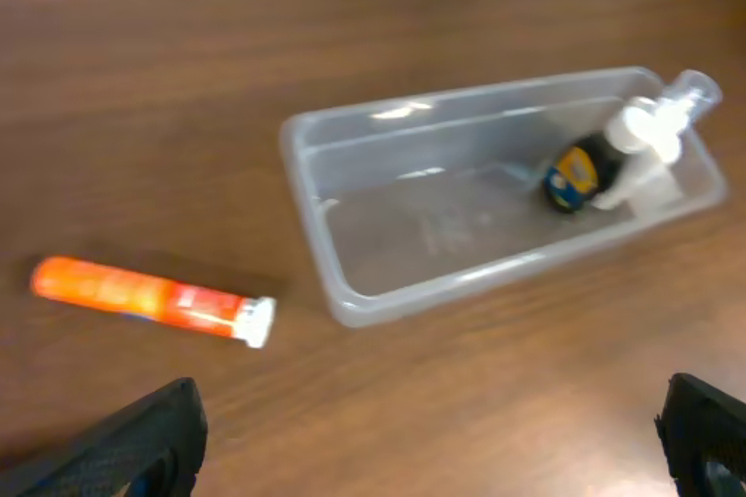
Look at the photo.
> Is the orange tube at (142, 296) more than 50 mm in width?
No
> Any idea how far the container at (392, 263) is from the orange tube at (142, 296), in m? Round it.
0.17 m
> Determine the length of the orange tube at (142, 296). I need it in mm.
148 mm
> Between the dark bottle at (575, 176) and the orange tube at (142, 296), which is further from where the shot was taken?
The dark bottle
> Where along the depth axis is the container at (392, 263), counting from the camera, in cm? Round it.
38 cm
